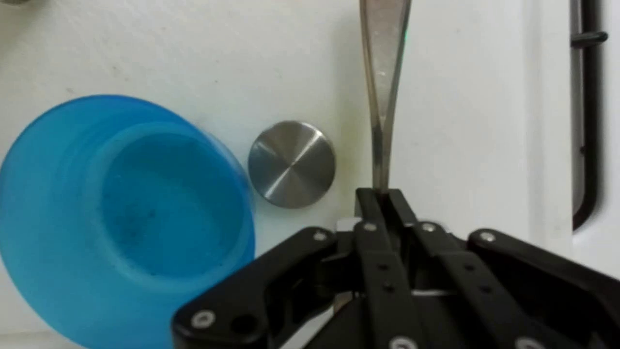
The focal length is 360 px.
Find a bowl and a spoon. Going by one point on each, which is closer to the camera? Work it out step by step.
Bowl: pixel (62, 203), depth ≈ 17.8 cm
Spoon: pixel (384, 87), depth ≈ 15.7 cm
Compare the depths: 15.7 < 17.8
Closer to the camera: spoon
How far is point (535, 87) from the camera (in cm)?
17.6
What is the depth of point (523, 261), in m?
0.11
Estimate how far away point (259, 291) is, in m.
0.09
